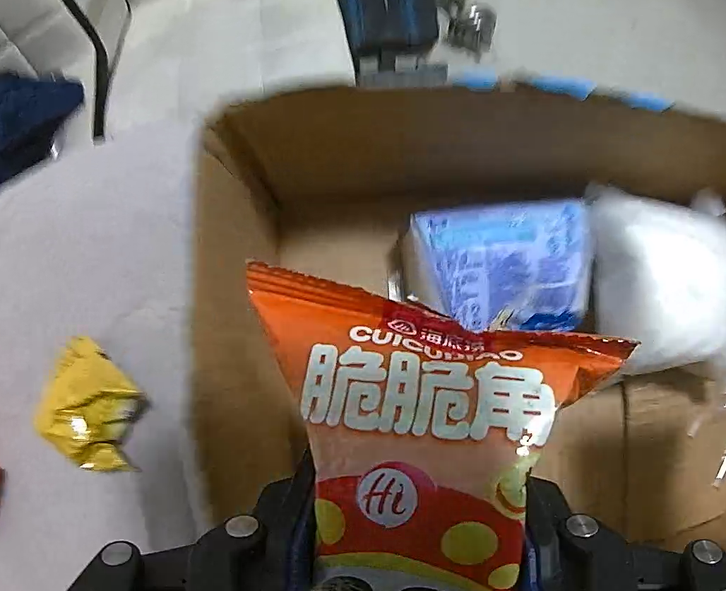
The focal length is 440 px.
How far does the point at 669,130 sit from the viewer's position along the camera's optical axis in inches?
5.78

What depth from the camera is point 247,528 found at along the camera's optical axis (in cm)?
7.2

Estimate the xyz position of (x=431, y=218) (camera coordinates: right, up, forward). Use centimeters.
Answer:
(3.1, 3.6, 19.8)

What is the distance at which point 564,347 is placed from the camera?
0.08m

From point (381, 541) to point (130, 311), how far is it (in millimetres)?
227

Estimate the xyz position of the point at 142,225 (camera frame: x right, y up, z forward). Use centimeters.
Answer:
(-13.9, 4.5, 24.5)

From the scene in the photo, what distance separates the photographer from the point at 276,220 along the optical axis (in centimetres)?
23.1

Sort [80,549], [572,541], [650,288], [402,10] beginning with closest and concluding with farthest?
[572,541], [650,288], [80,549], [402,10]

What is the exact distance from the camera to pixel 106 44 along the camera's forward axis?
0.64 metres

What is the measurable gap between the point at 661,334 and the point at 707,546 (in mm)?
151

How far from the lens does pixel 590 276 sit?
211mm

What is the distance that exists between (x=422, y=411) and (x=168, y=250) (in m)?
0.21

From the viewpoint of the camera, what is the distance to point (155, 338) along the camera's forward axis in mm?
238

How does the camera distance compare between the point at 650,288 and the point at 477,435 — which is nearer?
the point at 477,435

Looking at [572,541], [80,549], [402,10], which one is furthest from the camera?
[402,10]

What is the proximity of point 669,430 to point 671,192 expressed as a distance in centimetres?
15.8

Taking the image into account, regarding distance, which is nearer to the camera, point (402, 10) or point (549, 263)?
point (549, 263)

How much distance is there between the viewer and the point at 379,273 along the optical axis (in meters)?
0.24

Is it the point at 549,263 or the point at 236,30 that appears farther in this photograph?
the point at 236,30

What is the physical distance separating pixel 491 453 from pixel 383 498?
0.070 feet

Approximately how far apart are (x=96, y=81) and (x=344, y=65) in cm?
46.8

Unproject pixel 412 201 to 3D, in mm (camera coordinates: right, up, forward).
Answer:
(27, 53, 239)

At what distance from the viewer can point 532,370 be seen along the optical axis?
0.08 metres
